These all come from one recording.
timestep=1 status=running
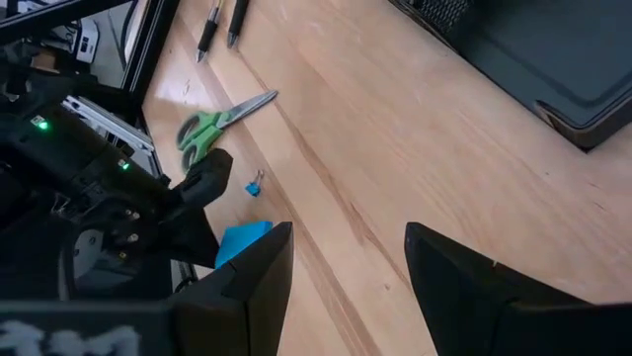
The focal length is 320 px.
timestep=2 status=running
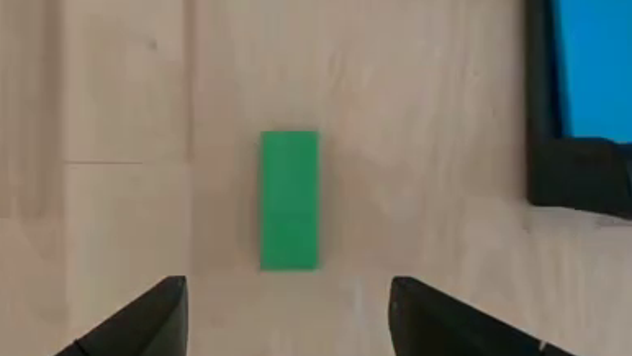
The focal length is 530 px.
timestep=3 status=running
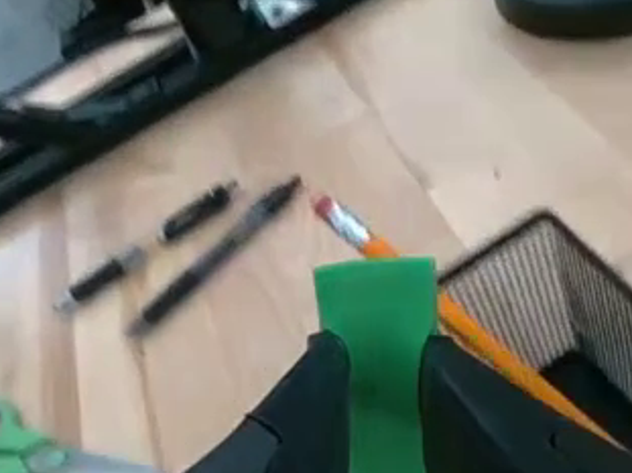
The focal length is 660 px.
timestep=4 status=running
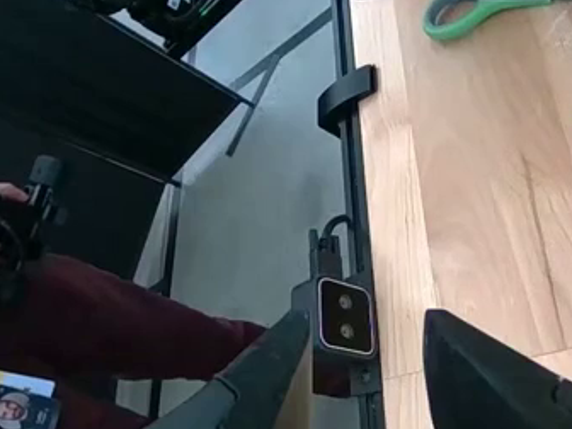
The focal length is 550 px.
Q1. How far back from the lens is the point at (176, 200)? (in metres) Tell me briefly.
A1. I'd estimate 2.447 meters.

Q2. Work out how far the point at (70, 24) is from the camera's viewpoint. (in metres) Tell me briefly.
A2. It's about 1.808 meters away.

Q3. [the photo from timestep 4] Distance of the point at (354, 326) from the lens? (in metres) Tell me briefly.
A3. Its depth is about 0.326 meters.

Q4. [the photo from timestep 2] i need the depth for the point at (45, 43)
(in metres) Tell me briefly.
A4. Roughly 0.181 meters.

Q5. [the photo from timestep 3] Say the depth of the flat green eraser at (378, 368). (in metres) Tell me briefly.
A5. It's about 0.107 meters away.

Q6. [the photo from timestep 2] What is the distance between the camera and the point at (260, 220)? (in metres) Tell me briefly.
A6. Maybe 0.185 meters.

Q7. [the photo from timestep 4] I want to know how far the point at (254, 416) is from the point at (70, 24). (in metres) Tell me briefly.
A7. Around 1.975 meters.

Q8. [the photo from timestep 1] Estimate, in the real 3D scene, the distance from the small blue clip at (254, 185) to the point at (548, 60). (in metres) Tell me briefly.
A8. They're about 0.241 meters apart.

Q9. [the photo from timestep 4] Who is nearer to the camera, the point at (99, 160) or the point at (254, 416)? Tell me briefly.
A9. It's the point at (254, 416).

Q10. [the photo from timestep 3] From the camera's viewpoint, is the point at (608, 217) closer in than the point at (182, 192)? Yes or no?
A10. Yes

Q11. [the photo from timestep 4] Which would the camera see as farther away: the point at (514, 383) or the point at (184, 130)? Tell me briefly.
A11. That's the point at (184, 130).

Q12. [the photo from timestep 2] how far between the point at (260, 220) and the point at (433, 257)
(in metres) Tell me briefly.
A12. It comes to 0.063 meters.

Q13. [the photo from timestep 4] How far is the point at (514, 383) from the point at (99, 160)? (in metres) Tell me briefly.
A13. Just about 2.392 meters.

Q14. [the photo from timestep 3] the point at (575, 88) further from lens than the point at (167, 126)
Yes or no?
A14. No

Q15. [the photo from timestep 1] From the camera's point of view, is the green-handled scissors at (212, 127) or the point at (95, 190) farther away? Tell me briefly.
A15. The green-handled scissors at (212, 127), by depth.

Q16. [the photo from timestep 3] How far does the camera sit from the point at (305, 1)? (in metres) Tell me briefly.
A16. It's roughly 0.514 meters from the lens.

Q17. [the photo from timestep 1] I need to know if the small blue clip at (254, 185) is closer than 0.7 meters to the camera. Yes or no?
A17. Yes

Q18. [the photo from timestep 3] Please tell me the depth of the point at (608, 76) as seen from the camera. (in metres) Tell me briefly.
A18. 0.372 meters, roughly.

